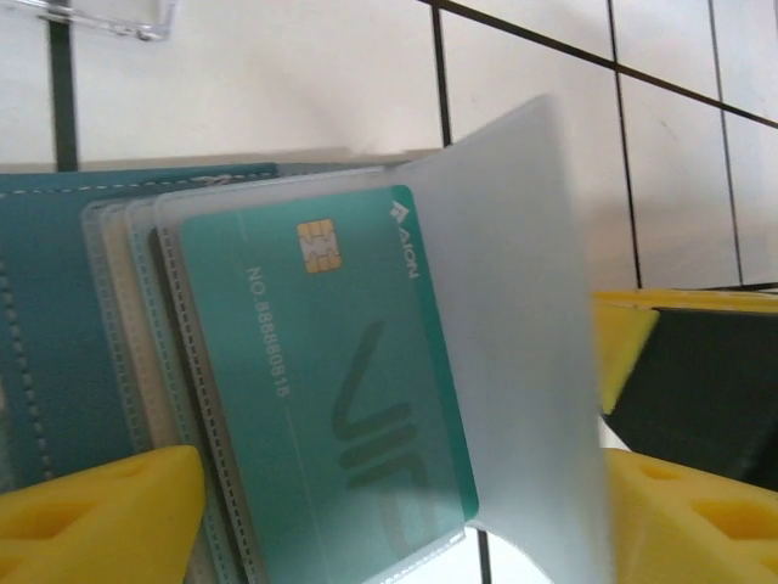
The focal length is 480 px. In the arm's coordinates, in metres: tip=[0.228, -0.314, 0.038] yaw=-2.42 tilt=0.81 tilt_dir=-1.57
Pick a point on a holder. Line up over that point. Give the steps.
Holder: pixel (328, 378)
Going straight down, the gripper lands at: (344, 452)
Gap right in the picture ~ -0.005 m
Gap up in the picture ~ 0.016 m
Picture right, in the arm's axes = (cos(yaw), sin(yaw)) = (cos(-2.42), sin(-2.42)) = (-0.751, -0.661)
Picture up, in the arm's axes = (-sin(yaw), cos(yaw)) = (0.661, -0.751)
Move = gap right * picture right + gap up * picture up = -0.005 * (-0.751, -0.661) + 0.016 * (0.661, -0.751) = (0.014, -0.009) m
Target = tip + move = (0.228, -0.314) + (0.014, -0.009) = (0.242, -0.323) m
Distance to move = sqrt(0.014**2 + (-0.009)**2) = 0.017 m
Lined up before the move (within 0.02 m)? 0.017 < 0.02, so yes
